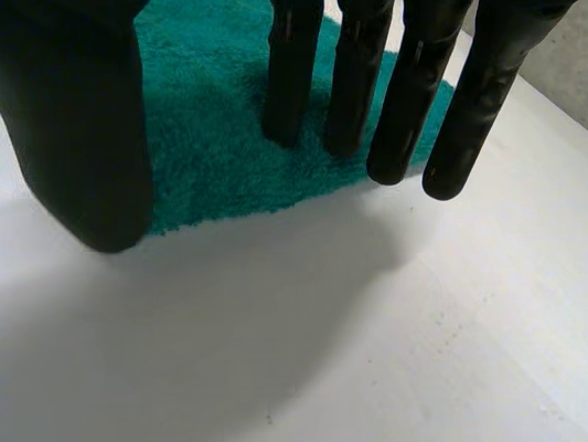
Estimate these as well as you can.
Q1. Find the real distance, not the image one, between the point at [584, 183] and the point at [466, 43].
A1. 26.9 centimeters

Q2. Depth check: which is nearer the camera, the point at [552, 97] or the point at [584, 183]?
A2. the point at [584, 183]

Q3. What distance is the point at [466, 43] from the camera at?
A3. 60.4 centimeters

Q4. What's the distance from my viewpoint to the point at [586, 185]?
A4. 44.2 centimeters

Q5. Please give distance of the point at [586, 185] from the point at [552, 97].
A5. 21.6 centimeters

